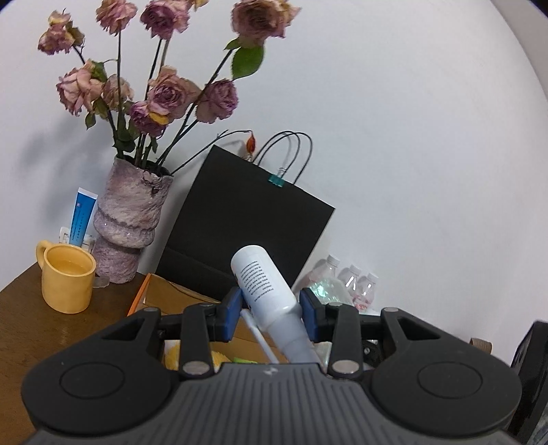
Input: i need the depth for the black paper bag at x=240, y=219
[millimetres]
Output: Close to 445 millimetres.
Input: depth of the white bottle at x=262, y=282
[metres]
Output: 0.145 metres from the camera.
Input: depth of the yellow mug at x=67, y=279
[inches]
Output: 10.8 inches.
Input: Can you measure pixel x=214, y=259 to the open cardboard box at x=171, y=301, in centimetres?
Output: Around 11.6 centimetres.
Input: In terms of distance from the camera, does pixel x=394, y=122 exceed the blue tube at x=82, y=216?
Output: yes
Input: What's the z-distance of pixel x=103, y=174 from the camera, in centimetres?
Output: Roughly 47.1 centimetres from the viewpoint.
